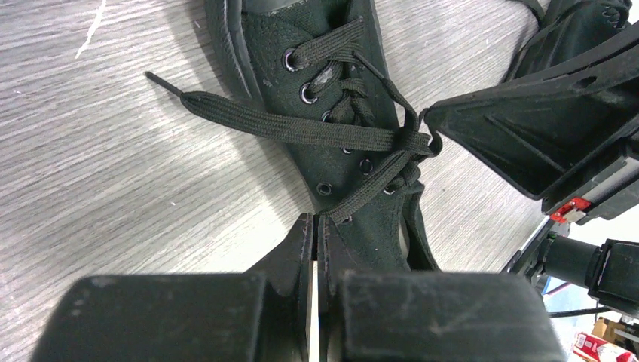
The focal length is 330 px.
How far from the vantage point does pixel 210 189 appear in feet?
0.56

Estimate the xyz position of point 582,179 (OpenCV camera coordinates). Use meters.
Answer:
(0.127, -0.001, 0.156)

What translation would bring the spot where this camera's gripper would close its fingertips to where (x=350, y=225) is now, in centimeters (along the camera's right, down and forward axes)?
(1.9, 0.5, 2.3)

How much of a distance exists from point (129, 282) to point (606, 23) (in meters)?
0.45

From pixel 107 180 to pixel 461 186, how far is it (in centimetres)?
29.7

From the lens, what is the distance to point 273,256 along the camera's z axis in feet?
0.31

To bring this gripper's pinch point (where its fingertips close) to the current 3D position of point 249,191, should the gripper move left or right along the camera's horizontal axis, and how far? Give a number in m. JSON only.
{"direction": "left", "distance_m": 0.036}

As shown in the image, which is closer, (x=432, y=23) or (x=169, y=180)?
(x=169, y=180)

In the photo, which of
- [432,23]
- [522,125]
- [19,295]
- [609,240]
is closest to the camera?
[19,295]

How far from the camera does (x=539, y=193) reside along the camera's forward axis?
0.18 meters

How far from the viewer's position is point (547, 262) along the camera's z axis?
468mm

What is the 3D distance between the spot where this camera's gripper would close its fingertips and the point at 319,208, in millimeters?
24

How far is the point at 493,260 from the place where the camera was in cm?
40.4

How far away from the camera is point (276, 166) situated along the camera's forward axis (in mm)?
191

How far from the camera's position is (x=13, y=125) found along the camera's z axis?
12.0 cm

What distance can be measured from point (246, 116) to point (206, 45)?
0.159 feet

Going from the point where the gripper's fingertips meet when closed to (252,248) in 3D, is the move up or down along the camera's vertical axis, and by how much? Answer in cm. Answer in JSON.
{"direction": "down", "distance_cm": 2.1}

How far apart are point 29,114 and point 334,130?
12.0 cm

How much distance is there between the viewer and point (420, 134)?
16.6 centimetres

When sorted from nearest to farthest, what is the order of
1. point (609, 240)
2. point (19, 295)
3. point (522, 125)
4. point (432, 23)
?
point (19, 295) < point (522, 125) < point (432, 23) < point (609, 240)

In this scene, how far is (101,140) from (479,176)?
332 millimetres

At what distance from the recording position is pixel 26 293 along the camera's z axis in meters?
0.13

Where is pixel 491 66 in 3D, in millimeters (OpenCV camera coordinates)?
(168, -112, 315)

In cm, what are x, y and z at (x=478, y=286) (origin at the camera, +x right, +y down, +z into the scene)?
(1.7, 1.1, 3.4)

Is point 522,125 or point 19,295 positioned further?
point 522,125

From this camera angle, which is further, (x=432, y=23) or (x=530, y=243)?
(x=530, y=243)

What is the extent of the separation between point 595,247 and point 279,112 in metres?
0.51
